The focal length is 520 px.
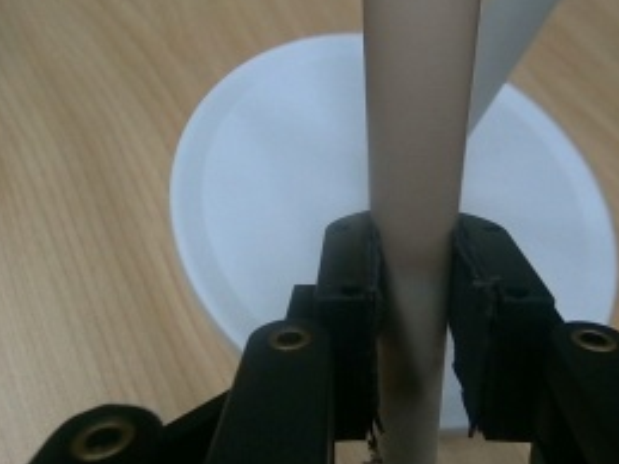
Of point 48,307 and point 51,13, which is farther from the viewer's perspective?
point 51,13

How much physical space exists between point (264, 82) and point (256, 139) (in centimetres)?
3.7

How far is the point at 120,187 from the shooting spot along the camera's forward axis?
233 millimetres

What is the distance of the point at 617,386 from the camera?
5.8 centimetres

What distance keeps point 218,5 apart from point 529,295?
28.0 cm

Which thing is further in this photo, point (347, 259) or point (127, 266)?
point (127, 266)

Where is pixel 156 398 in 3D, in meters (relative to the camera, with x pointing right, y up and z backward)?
(-0.054, -0.059, -0.191)

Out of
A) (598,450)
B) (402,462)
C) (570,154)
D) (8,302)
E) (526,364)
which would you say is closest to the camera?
(598,450)

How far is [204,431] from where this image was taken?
68 mm

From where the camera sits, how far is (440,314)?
3.87 inches

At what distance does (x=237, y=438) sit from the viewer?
2.18 inches

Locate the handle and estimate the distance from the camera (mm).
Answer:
(421, 118), 77 mm

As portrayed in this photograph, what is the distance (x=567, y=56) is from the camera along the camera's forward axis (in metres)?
0.33

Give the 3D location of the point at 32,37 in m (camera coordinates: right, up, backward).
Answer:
(-0.136, 0.096, -0.270)

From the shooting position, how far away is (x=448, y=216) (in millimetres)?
88

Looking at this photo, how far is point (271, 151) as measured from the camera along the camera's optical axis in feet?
0.79

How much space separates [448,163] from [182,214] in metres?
0.15

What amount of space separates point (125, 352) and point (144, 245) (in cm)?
4.5
